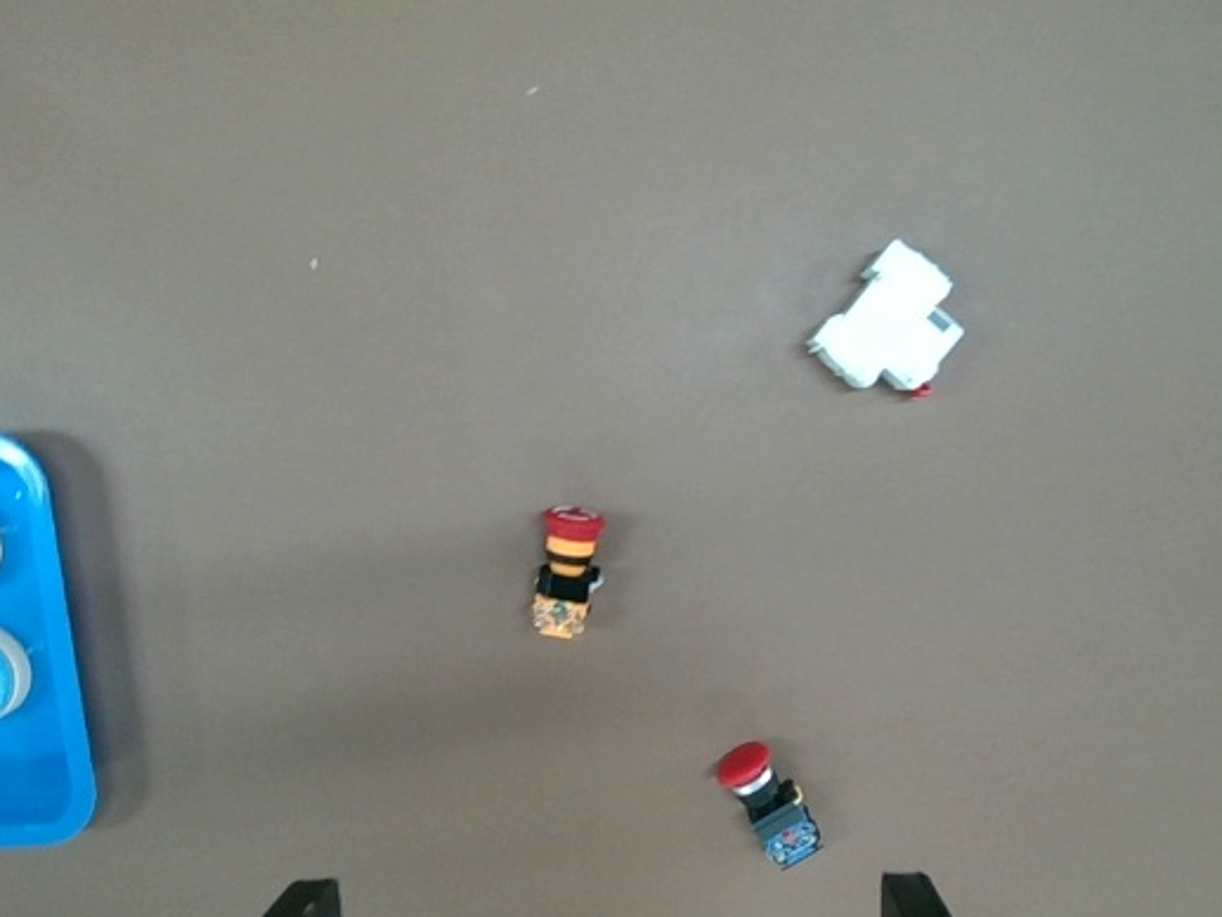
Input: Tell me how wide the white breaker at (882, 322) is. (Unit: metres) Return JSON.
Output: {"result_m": 0.083}
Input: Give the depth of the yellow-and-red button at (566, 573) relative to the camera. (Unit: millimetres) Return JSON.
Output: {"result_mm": 560}
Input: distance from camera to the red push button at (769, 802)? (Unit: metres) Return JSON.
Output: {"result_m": 0.591}
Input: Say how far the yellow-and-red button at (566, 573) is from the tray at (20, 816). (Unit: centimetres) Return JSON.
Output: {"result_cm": 39.6}
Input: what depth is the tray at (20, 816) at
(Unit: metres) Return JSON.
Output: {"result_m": 0.592}
